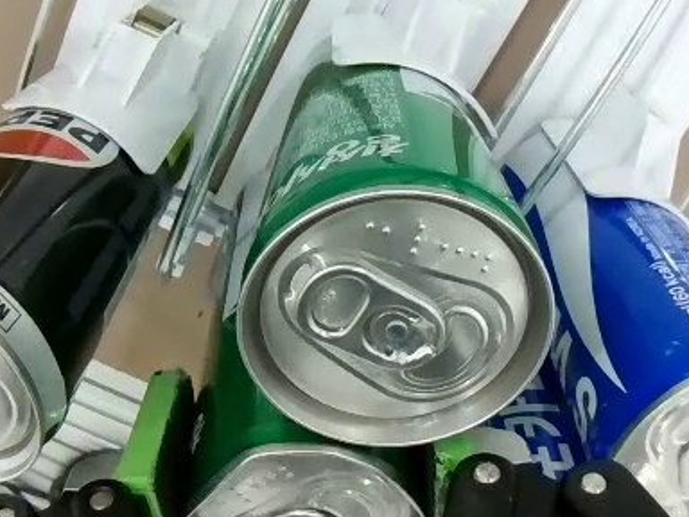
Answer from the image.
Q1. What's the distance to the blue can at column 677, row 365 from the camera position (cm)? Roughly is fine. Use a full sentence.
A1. The picture puts the blue can at column 677, row 365 at a depth of 12 cm.

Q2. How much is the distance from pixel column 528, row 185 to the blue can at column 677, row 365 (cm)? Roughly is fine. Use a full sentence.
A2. Between pixel column 528, row 185 and the blue can at column 677, row 365, the distance is 10 cm.

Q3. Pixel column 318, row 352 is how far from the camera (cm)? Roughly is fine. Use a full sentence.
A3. The depth of pixel column 318, row 352 is 11 cm.

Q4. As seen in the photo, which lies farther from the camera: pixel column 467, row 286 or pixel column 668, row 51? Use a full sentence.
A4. Looking at pixel column 467, row 286 and pixel column 668, row 51, the one further back is pixel column 668, row 51.

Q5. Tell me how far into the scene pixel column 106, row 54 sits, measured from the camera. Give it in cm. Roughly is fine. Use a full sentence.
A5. In camera coordinates, pixel column 106, row 54 has a depth of 17 cm.

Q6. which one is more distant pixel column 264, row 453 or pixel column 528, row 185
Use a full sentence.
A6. In terms of distance to the camera, between pixel column 264, row 453 and pixel column 528, row 185 the larger belongs to pixel column 528, row 185.

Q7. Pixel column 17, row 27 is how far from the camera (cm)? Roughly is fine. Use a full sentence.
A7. Pixel column 17, row 27 is at a depth of 21 cm.

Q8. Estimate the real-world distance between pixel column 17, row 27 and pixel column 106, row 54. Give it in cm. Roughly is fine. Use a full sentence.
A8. As the crow flies, pixel column 17, row 27 to pixel column 106, row 54 is 7 cm.

